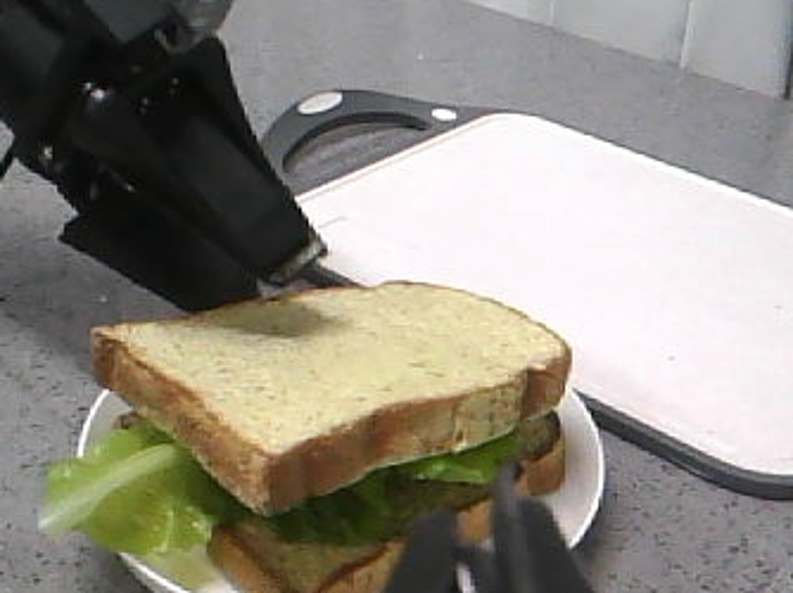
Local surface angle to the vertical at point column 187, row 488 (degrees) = 33°
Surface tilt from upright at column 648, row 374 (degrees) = 89°
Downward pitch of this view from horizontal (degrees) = 31°
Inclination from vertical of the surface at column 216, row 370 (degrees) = 80°
